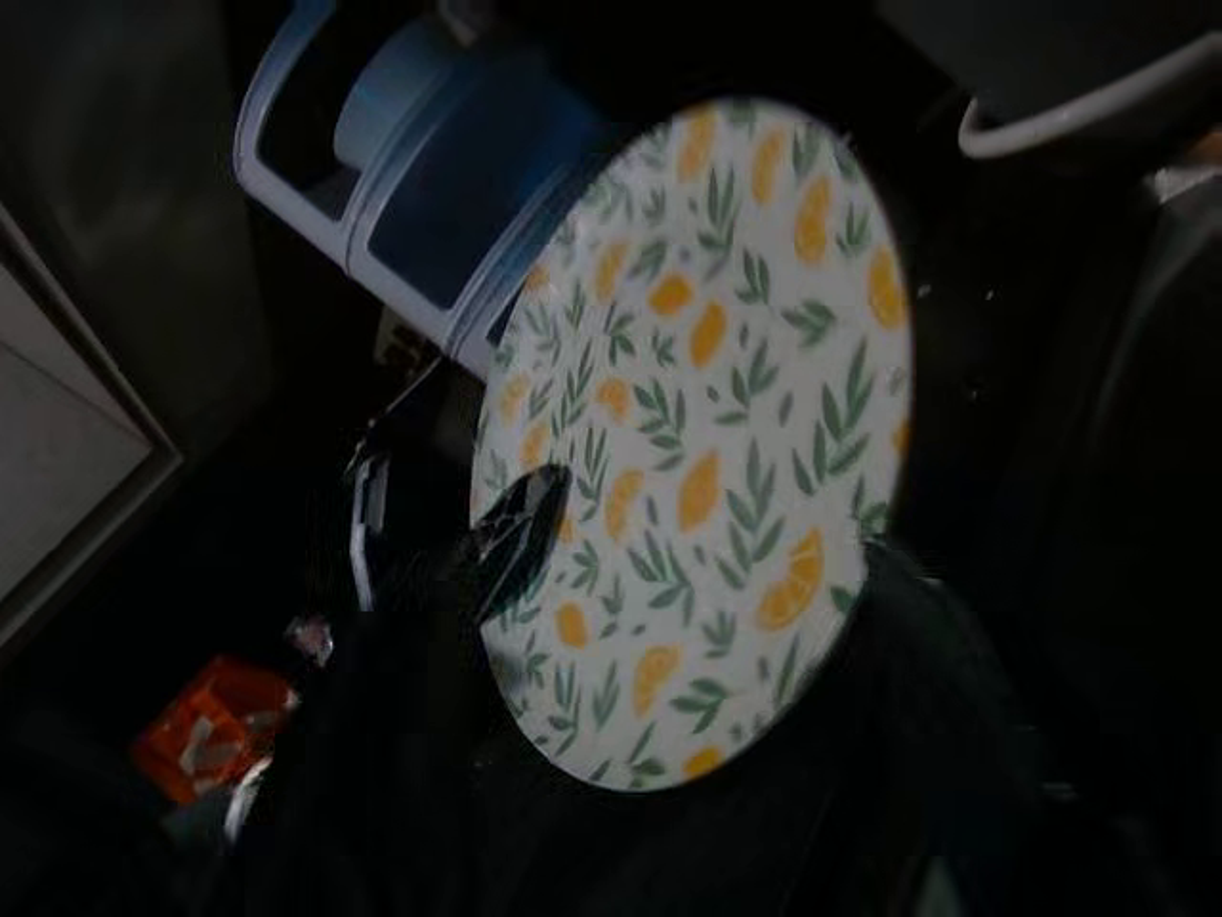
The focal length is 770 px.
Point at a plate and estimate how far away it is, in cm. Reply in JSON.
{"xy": [707, 352], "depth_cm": 21.8}
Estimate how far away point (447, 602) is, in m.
0.090
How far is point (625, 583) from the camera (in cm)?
22.3
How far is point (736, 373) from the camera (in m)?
0.205
